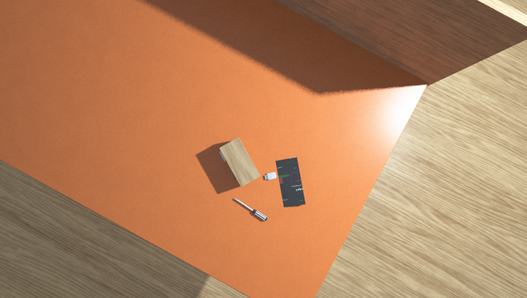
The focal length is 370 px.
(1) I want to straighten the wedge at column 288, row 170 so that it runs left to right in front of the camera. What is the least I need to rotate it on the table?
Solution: About 80°
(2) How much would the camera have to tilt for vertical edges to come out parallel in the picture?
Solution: About 88°
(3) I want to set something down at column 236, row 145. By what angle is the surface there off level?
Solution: About 0°
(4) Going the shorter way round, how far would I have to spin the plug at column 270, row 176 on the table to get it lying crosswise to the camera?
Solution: About 13°
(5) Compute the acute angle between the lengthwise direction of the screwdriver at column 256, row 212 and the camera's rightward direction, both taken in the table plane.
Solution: About 34°
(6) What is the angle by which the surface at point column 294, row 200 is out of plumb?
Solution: About 71°
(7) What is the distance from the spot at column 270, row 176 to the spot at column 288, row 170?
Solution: About 5.9 cm
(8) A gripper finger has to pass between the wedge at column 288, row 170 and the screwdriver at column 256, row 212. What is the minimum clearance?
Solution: About 6.1 cm
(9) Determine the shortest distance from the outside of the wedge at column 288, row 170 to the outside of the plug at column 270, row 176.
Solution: About 0.6 cm
